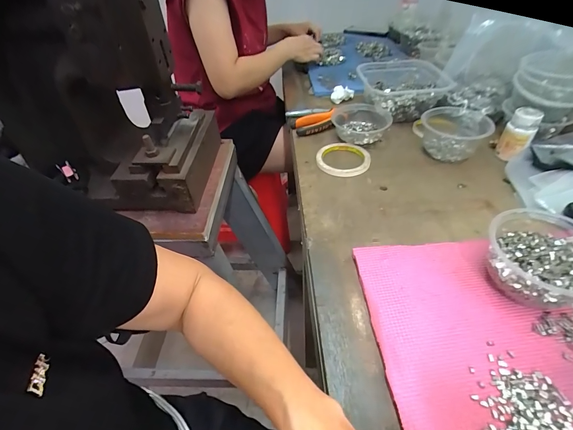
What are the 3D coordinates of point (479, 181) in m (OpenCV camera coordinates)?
(0.322, -0.056, 0.515)

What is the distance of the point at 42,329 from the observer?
18.5 centimetres

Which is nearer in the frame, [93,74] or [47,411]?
[47,411]

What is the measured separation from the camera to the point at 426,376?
297mm

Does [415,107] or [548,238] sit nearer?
[548,238]

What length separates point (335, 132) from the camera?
24.39 inches

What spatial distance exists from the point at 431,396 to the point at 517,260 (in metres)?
0.177

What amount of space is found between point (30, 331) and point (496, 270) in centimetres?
41.8

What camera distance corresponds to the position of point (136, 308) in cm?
26.8

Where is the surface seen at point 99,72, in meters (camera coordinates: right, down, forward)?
(-0.252, -0.193, 0.418)

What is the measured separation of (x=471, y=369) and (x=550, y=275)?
0.427 ft

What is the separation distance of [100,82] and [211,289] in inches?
13.37

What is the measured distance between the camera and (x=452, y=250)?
0.399m

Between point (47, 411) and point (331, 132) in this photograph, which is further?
point (331, 132)

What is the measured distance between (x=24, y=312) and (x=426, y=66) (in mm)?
847

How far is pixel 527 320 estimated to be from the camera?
1.088 ft

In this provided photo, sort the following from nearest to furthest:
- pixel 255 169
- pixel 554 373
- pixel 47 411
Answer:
pixel 47 411
pixel 554 373
pixel 255 169

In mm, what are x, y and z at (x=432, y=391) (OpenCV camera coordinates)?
(136, 164, 287)

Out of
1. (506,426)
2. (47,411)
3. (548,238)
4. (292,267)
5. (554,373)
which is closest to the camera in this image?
(47,411)

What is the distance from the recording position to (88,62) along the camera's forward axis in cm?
41.2

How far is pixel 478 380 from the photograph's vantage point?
0.955 feet

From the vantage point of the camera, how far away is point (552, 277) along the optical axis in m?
0.319

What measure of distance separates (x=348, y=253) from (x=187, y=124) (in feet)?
1.291
